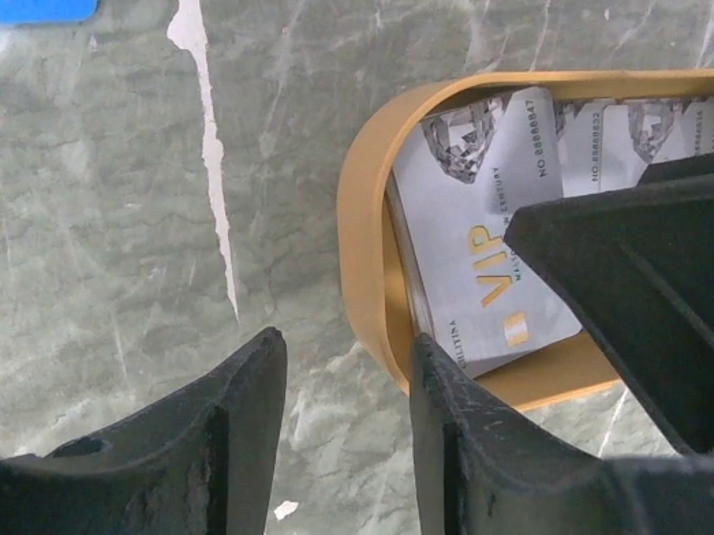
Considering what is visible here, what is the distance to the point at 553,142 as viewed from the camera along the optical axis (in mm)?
186

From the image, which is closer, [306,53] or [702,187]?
[702,187]

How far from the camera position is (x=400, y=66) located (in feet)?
0.628

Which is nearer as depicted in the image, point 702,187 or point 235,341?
point 702,187

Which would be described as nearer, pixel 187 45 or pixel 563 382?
pixel 187 45

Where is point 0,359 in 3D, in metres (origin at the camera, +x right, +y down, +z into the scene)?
(-0.102, 0.026, 0.169)

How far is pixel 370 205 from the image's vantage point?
0.467 ft

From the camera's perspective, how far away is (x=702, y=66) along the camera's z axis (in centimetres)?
23.4

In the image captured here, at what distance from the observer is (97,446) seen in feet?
0.247

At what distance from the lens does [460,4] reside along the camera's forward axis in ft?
0.637

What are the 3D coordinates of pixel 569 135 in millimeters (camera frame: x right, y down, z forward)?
(76, -47, 209)

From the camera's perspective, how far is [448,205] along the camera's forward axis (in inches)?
7.04

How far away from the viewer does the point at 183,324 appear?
0.185m

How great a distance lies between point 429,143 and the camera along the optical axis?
0.172 meters

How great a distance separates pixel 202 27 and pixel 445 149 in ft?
0.257

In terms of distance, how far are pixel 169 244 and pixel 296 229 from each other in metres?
0.039

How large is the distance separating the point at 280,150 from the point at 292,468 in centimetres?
11.0

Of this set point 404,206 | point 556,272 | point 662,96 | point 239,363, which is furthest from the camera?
point 662,96

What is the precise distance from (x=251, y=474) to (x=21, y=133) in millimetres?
116

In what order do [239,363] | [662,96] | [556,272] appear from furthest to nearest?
[662,96], [556,272], [239,363]

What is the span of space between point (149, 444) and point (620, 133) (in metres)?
0.198

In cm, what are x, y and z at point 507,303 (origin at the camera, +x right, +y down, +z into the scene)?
(5.0, 1.2, 19.4)

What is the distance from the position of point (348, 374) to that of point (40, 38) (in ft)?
0.451
